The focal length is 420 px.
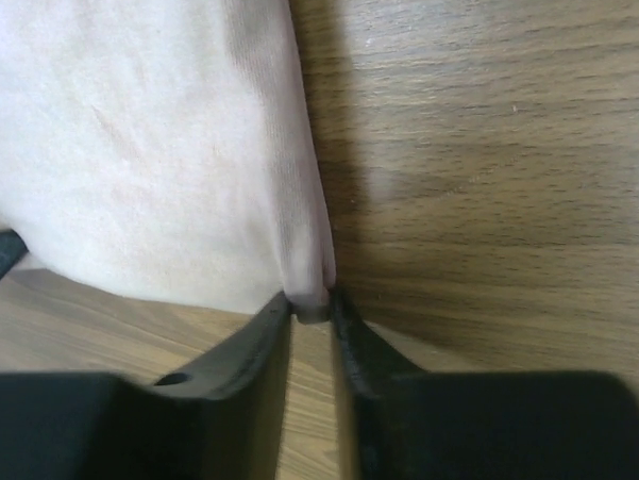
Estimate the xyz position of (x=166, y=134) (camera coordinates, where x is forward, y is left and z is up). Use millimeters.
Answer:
(145, 53, 36)

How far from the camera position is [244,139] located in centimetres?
12.8

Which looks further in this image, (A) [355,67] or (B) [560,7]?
(A) [355,67]

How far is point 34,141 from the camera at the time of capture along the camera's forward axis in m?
0.18

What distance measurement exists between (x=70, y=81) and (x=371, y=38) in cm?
11.8

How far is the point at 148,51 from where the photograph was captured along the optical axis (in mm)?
133

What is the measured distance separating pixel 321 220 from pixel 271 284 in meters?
0.04

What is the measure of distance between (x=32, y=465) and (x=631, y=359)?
13.0 centimetres

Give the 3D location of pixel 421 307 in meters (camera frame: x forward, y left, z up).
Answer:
(0.135, -0.033, -0.022)

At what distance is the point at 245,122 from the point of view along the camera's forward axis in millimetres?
125

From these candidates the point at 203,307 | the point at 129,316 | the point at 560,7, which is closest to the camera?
the point at 560,7

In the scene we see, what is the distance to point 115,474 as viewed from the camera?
0.106 ft

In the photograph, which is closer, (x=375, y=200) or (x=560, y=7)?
(x=560, y=7)

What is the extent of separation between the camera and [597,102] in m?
0.09

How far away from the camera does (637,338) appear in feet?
0.34

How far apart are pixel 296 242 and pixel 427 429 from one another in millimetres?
103

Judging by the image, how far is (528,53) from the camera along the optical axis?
91mm

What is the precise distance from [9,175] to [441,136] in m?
0.21

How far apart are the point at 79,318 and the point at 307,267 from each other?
223 millimetres

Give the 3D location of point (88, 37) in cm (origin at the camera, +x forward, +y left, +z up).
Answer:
(14.3, 7.9, 6.9)

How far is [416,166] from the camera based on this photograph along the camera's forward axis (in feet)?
0.38

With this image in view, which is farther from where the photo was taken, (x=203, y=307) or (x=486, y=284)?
(x=203, y=307)

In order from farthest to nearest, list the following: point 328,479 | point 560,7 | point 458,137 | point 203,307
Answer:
point 328,479 → point 203,307 → point 458,137 → point 560,7
